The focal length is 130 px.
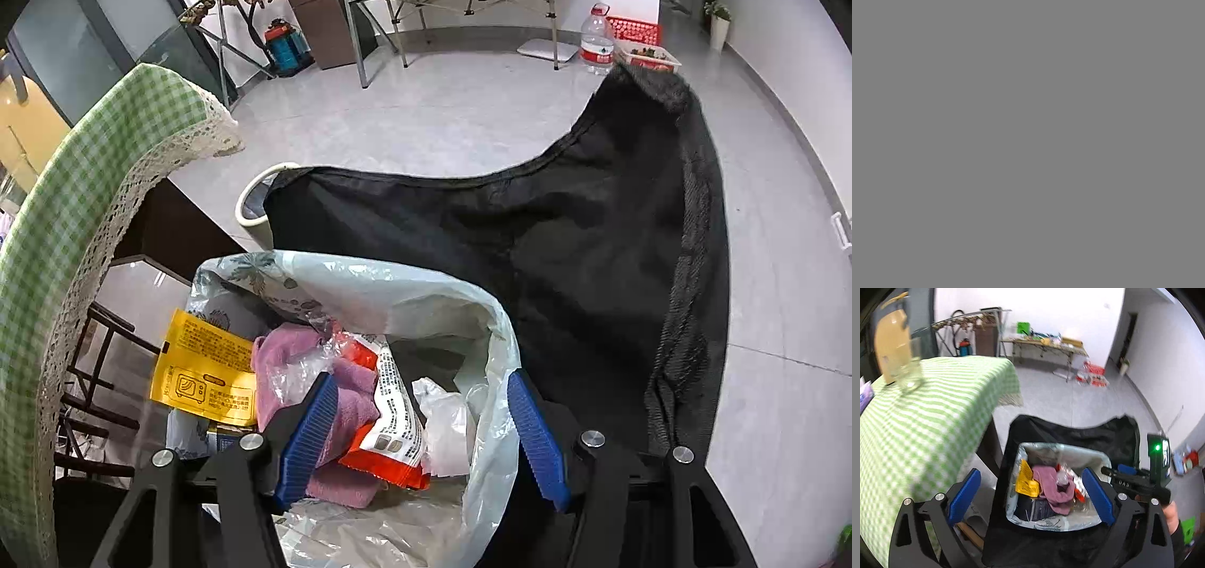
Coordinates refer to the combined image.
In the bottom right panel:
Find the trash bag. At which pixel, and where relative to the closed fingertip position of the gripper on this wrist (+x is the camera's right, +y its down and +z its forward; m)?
(1103, 458), offset (0.204, 0.036, 0.198)

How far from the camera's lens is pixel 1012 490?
27.3cm

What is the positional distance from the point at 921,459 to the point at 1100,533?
461 millimetres

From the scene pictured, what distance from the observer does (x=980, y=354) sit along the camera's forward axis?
1.774 metres

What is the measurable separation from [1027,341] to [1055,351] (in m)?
0.541

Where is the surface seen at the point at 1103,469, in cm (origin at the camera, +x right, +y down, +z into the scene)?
(15.2, 7.7, 24.3)

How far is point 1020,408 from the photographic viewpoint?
1272mm

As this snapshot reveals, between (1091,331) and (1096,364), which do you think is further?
(1096,364)

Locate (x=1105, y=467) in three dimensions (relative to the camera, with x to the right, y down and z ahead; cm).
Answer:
(15.6, 7.3, 24.3)

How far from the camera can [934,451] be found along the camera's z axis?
0.371 feet

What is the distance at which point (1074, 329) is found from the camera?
144.4cm

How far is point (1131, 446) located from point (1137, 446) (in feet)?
0.152

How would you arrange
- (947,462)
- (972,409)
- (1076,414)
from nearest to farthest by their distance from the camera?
1. (947,462)
2. (972,409)
3. (1076,414)

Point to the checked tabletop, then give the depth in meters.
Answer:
(925,416), 0.137 meters

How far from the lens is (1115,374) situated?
2387 mm

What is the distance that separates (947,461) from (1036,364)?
219.4 cm

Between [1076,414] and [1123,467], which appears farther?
[1076,414]

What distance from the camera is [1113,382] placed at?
203.2cm

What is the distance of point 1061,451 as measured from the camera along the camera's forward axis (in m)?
0.334
